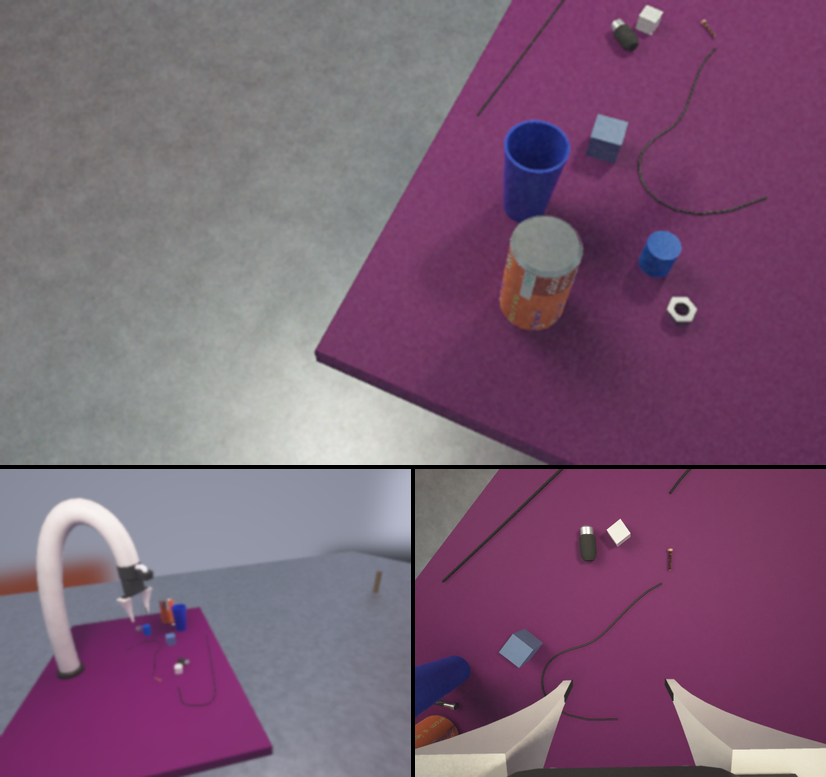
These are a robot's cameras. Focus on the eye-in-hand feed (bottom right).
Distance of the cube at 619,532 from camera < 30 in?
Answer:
yes
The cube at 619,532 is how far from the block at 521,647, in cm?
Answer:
20.4
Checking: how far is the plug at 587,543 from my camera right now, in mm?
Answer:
284
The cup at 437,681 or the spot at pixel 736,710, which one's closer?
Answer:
cup at 437,681
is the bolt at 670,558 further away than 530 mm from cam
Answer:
no
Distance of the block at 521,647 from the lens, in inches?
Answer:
11.8
